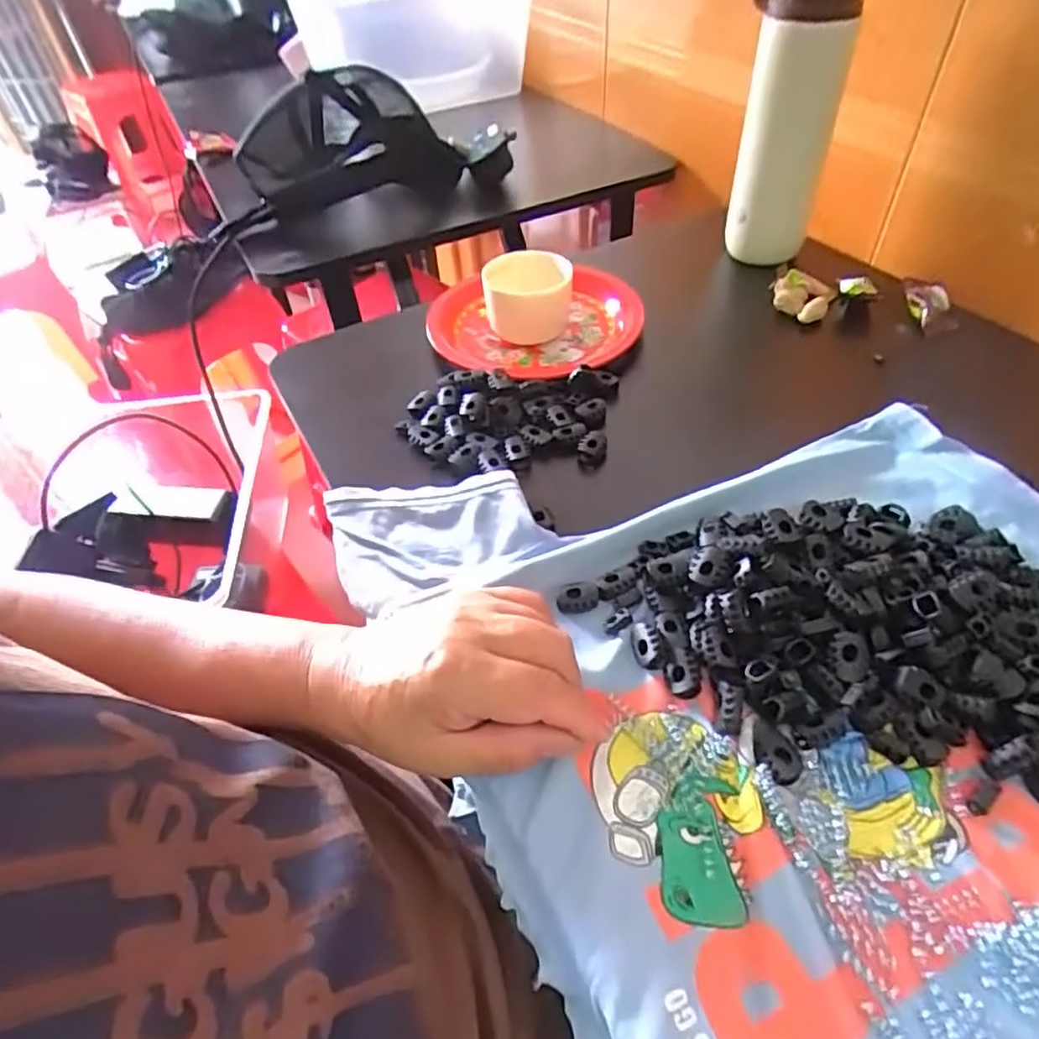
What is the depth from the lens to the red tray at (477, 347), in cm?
51.7
